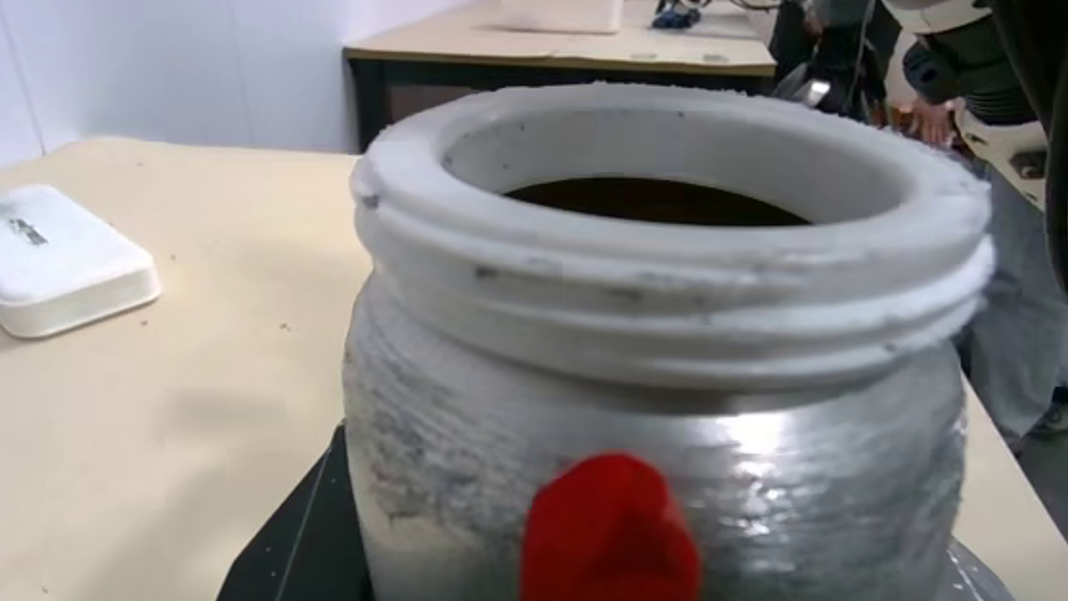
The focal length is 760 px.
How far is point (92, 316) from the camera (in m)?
0.38
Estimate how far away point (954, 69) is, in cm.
23.8
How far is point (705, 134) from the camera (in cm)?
7.0
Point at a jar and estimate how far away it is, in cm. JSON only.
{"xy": [845, 423], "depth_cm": 5.6}
